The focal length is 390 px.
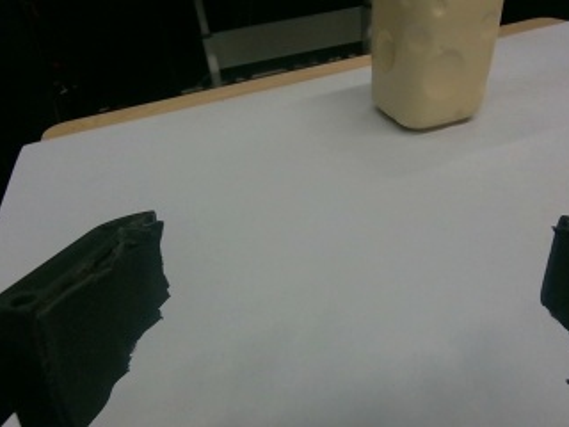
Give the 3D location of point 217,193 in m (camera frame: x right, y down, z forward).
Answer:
(-0.049, -0.015, 0.292)

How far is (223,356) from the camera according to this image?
0.185m

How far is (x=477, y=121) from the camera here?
0.333 metres

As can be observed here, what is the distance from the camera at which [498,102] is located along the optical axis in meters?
0.360

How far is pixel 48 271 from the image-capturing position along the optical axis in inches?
2.63

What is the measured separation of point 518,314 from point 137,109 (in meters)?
0.468

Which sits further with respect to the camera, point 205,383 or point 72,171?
point 72,171

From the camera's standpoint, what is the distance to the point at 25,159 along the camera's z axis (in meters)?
0.371

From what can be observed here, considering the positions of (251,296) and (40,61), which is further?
(40,61)

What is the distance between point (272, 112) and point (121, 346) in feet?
1.125

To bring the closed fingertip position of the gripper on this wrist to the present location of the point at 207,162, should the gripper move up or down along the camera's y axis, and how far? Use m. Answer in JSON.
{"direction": "up", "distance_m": 0.050}

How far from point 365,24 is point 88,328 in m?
1.990

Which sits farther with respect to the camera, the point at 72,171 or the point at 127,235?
the point at 72,171

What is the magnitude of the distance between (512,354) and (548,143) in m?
0.208

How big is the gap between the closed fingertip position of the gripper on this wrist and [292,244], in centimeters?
12.8

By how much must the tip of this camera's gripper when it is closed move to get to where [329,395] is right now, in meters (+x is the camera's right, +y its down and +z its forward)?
(0.000, 0.070, 0.051)

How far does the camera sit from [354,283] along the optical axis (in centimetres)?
20.8

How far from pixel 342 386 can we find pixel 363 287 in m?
0.057

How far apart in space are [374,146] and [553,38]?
0.382 m

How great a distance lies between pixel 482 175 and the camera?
0.270m

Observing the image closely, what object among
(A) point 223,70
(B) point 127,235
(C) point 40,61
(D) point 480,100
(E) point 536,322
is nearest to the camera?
(B) point 127,235

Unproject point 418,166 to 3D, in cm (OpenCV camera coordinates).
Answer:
(10.3, -3.6, 28.9)

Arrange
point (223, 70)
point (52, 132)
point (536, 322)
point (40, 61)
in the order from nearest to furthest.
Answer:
point (536, 322) → point (52, 132) → point (40, 61) → point (223, 70)

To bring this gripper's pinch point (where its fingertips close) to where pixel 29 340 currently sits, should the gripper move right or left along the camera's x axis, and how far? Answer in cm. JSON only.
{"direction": "left", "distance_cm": 5.5}

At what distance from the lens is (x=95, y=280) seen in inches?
2.67

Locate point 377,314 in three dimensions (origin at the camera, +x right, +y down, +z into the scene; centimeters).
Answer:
(4.7, 5.1, 19.1)

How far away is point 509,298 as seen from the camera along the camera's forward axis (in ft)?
0.614
